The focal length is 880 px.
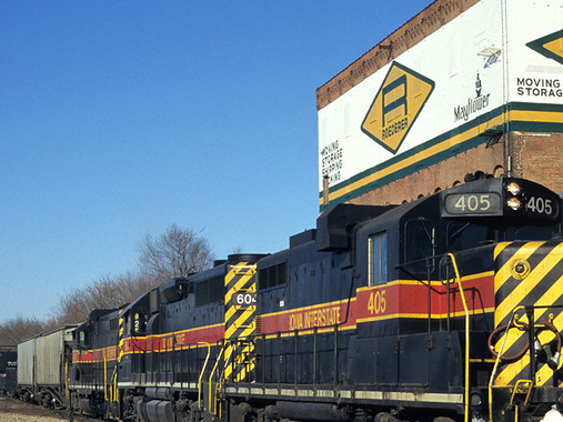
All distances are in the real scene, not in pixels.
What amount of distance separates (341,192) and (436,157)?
30.1 ft

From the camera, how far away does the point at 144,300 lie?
76.9 ft

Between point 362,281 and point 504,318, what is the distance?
7.91 ft

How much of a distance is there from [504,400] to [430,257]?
2068mm

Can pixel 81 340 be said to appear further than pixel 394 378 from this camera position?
Yes

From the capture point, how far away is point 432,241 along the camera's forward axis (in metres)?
9.86

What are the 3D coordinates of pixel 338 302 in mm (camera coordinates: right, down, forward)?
(781, 1264, 12109)

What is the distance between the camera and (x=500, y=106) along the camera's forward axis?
29752 millimetres

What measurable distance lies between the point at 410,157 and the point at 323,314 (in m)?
23.8

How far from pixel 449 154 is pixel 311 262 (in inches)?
816

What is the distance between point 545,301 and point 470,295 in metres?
0.92

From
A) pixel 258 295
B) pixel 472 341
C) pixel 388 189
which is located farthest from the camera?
pixel 388 189

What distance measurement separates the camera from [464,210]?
31.0 ft

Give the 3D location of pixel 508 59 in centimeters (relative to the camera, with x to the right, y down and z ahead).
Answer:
(764, -512, 2956)

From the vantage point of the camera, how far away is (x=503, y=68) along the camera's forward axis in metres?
29.7

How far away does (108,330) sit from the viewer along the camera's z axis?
27227 mm

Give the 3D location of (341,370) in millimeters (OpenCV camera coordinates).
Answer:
(804, 2140, 11754)

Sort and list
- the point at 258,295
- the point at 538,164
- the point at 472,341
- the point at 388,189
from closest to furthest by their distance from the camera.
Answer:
the point at 472,341 < the point at 258,295 < the point at 538,164 < the point at 388,189

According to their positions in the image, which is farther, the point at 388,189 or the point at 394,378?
the point at 388,189

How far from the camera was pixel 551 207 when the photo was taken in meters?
9.60

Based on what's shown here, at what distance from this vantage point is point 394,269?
10.1 metres

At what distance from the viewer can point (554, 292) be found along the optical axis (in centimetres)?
883

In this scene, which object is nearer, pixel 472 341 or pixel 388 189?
pixel 472 341
